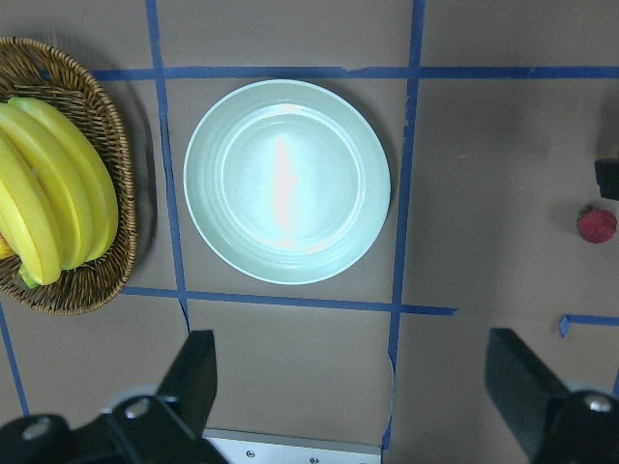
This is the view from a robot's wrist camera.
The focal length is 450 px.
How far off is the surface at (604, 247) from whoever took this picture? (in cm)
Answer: ~42.9 centimetres
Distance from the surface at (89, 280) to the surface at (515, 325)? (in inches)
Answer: ~18.0 inches
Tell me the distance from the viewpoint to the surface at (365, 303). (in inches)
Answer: ~18.9 inches
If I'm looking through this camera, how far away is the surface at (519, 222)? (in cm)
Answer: ~43.1 centimetres
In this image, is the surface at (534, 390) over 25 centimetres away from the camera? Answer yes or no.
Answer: no
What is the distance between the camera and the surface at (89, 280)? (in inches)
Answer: ~19.5 inches
